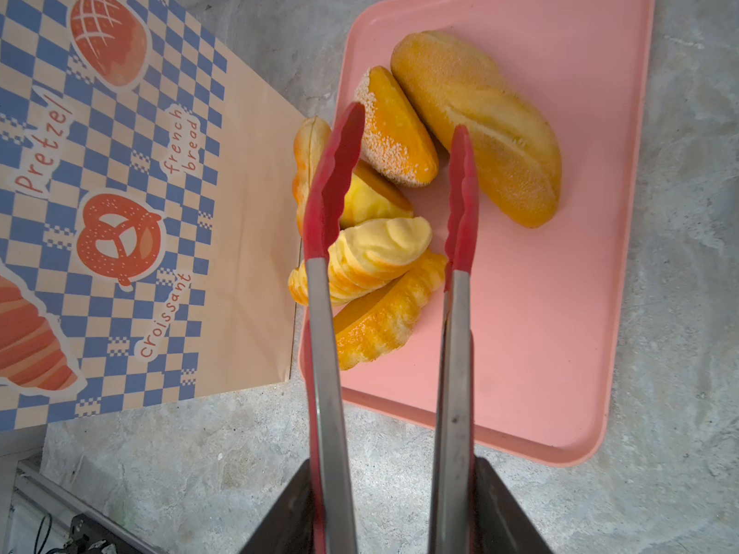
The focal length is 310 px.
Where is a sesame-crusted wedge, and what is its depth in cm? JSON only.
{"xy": [394, 139], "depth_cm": 24.5}
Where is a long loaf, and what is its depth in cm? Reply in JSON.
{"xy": [479, 125], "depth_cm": 22.3}
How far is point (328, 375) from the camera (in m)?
0.094
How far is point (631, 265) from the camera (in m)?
0.225
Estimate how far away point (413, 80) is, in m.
0.253
